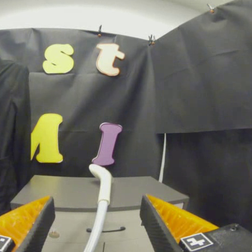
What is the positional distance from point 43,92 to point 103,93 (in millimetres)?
348

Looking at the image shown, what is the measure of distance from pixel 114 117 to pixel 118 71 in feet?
1.096

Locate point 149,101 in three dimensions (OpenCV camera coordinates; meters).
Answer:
(0.158, -0.185, 1.109)

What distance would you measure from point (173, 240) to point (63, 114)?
2.969ft

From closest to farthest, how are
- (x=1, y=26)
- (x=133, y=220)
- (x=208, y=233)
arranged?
(x=208, y=233) < (x=133, y=220) < (x=1, y=26)

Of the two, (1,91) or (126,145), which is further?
(126,145)

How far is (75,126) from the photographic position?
91.7 cm

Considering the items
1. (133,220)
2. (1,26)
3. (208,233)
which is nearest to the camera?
(208,233)

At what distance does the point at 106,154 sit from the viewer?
979 millimetres

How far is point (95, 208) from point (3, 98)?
1.604 feet

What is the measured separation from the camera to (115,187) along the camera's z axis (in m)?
0.593

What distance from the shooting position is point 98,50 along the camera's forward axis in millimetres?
993

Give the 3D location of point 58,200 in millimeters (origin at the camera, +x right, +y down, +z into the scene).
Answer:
(-189, 250, 431)

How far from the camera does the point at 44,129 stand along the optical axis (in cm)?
86.2

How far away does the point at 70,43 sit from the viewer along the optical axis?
93.3cm

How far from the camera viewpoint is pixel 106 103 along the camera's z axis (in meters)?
0.996

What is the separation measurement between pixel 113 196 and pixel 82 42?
101.0 cm

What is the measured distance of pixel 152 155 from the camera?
107.1cm

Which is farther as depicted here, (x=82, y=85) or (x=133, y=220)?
(x=82, y=85)

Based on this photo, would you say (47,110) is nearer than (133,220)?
No

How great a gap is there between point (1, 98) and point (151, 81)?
0.922 m

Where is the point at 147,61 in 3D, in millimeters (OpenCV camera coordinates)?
(167, -522, 1141)

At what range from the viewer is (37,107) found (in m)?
0.851
